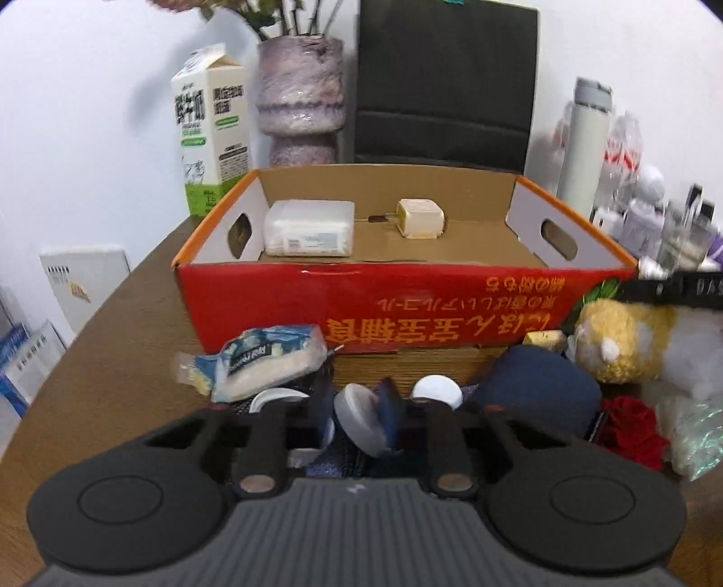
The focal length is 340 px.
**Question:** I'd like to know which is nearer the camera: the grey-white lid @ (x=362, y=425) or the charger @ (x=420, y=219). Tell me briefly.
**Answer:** the grey-white lid

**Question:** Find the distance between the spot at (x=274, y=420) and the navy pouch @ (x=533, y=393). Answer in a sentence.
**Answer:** I get 12.3 cm.

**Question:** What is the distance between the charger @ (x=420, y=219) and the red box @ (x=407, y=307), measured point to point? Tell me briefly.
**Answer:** Estimated: 17.9 cm.

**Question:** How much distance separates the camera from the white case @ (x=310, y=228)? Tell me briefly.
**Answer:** 29.9 cm or so.

